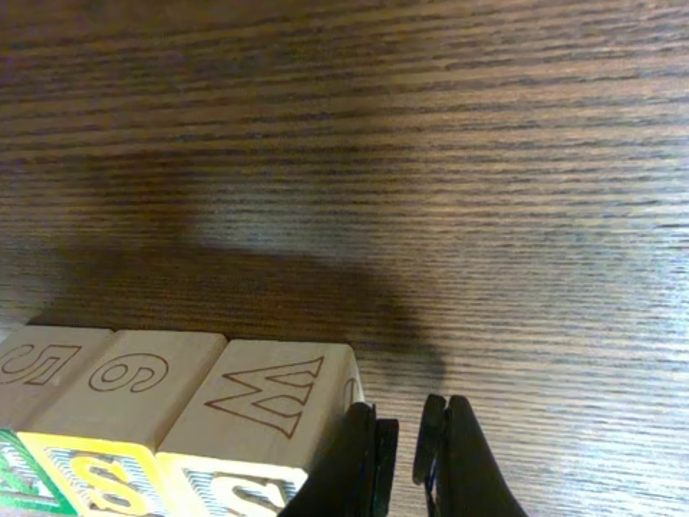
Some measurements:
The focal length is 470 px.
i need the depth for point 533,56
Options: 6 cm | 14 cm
6 cm
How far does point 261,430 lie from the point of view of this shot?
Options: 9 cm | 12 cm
9 cm
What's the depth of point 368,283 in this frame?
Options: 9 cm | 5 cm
9 cm
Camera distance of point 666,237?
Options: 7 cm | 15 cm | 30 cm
7 cm
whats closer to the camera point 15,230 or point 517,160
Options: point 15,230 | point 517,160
point 517,160
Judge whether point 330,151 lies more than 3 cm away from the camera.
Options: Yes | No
Yes
